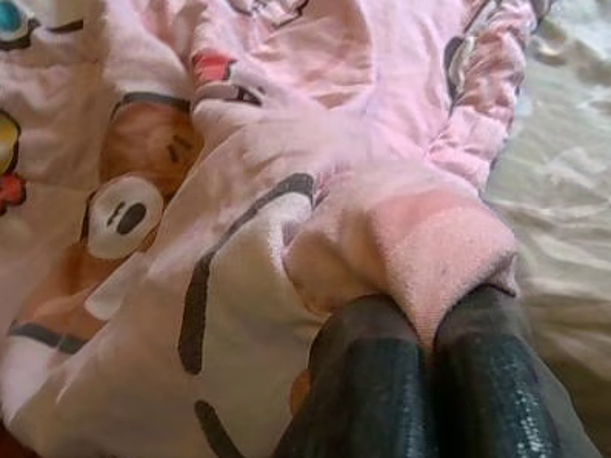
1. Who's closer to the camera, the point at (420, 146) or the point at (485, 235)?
the point at (485, 235)
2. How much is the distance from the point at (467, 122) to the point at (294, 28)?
183 mm
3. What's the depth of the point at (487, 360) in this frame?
62 mm
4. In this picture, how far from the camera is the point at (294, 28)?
591 mm
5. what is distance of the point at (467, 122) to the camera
547 mm
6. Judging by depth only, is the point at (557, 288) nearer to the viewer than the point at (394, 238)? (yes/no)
no
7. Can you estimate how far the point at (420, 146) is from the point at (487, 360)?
475 mm
